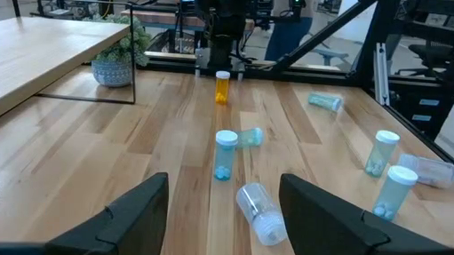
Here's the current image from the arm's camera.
How far apart sideways are the gripper tips and the white cap @ (400, 173), and in what direction (centimetres)?
=> right by 19.9cm
Compute the distance along the gripper's forward axis from the finger tips to the white cap @ (400, 173). Give it in centimetres.
=> approximately 17.7cm
